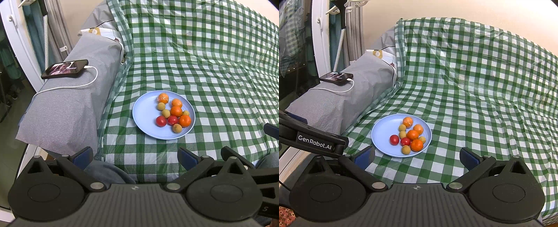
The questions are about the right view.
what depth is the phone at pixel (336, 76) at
41.7 cm
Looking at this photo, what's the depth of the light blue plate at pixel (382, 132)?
43.0 cm
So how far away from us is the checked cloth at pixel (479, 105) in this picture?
61.2 cm
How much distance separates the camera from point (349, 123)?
42.7 cm
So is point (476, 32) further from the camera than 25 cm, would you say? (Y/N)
Y
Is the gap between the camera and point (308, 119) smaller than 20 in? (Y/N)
Y
